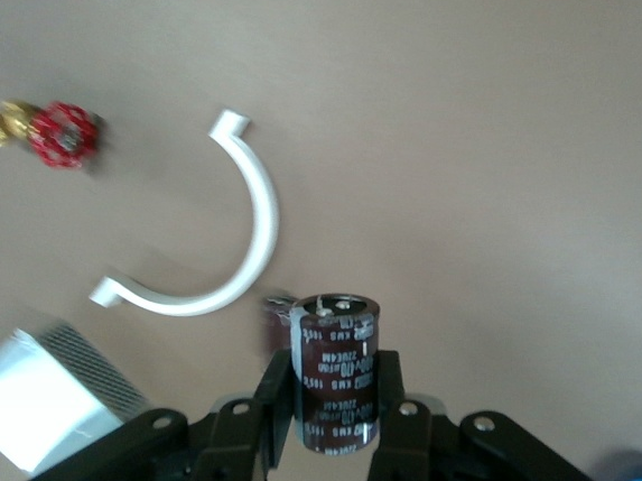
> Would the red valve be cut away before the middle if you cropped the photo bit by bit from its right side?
no
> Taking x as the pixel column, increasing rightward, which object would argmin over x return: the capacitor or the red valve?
the red valve
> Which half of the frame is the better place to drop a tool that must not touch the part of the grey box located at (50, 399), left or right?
right
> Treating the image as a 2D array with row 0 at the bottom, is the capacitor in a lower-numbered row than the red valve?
yes
